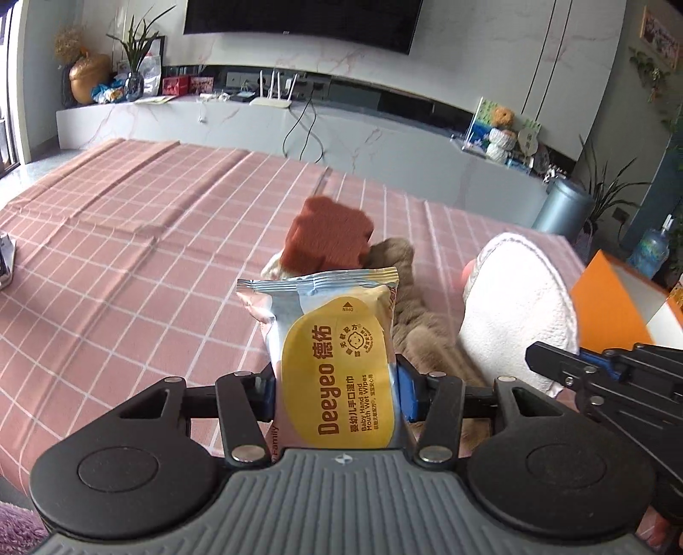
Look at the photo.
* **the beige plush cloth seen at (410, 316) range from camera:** 264 mm
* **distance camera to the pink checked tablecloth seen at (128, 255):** 309 mm
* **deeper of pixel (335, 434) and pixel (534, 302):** pixel (534, 302)
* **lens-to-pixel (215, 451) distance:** 188 mm
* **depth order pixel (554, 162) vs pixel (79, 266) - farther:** pixel (554, 162)
